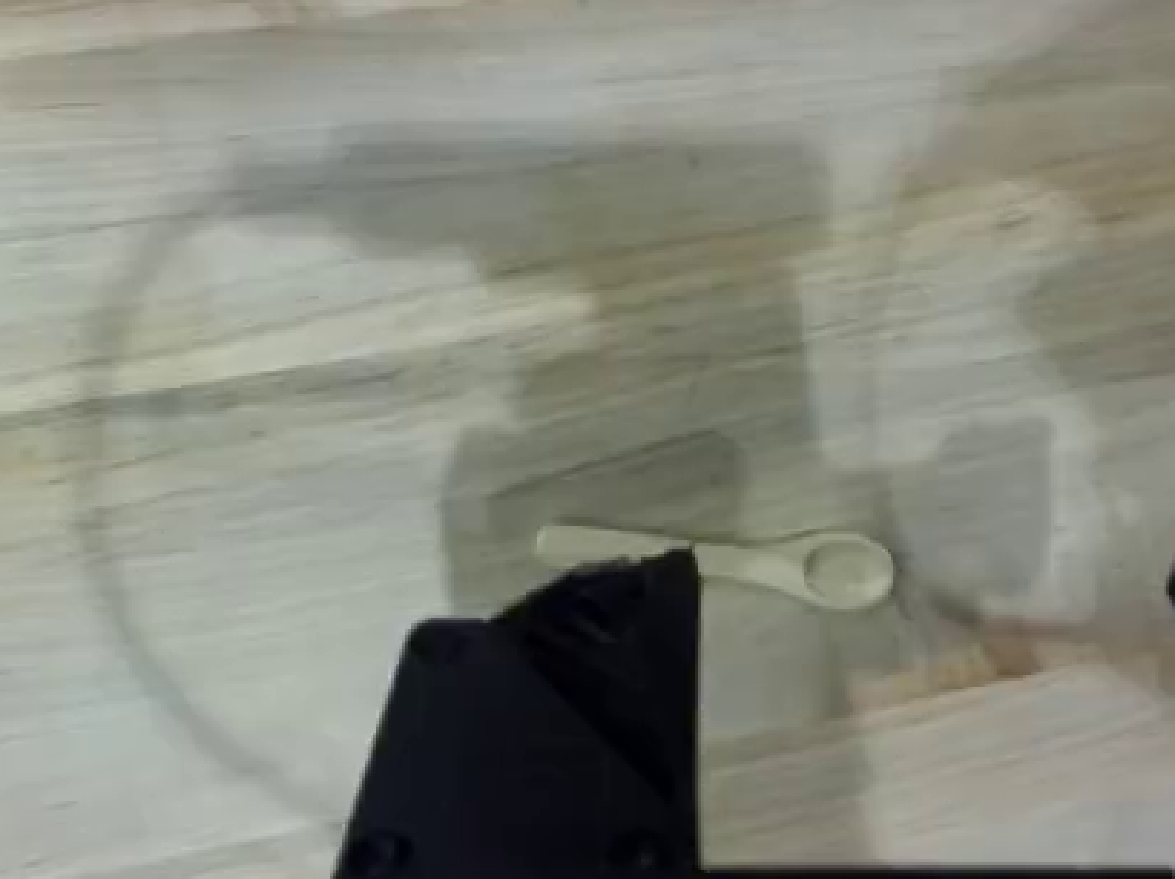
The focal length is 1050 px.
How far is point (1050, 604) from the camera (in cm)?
34.7
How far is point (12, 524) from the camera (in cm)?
29.6
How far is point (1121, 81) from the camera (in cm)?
32.5
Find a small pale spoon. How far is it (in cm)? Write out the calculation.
Position in the image: (739, 561)
Edge pixels: (536, 543), (893, 576)
Size in the image = √((893 − 536)² + (576 − 543)²) = 359 px
Real size ≈ 11.3 cm
Depth = focal length × real size ÷ size in the image = 1050 × 11.3 ÷ 359 = 33.1 cm
